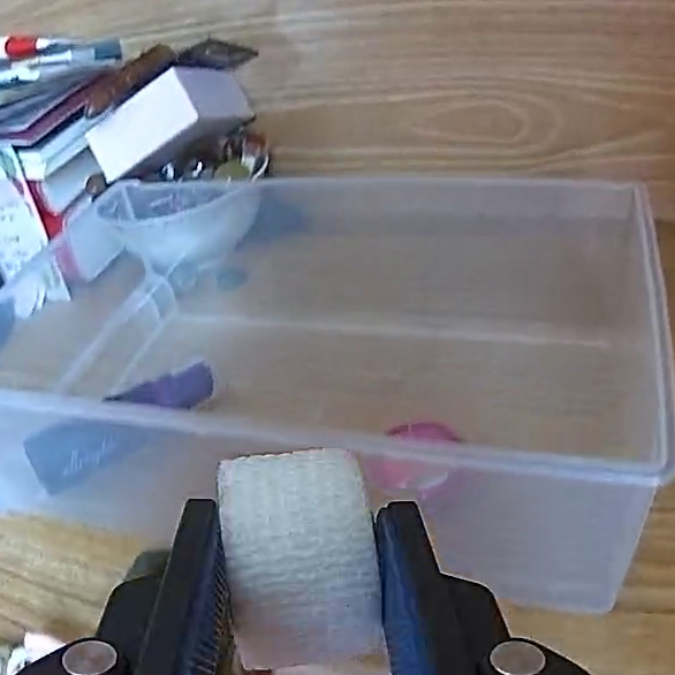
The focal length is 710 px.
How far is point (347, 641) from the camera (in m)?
0.111
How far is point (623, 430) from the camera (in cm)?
25.7
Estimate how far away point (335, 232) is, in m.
0.326
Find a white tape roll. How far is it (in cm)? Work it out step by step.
Location: (292, 513)
Endpoints: (287, 454), (314, 662)
Size in pixels = sqrt((314 - 287)^2 + (662 - 454)^2) = 210 px
Actual size ≈ 3.6 cm
Depth = focal length * actual size / size in pixels = 710 * 3.6 / 210 = 12.2 cm
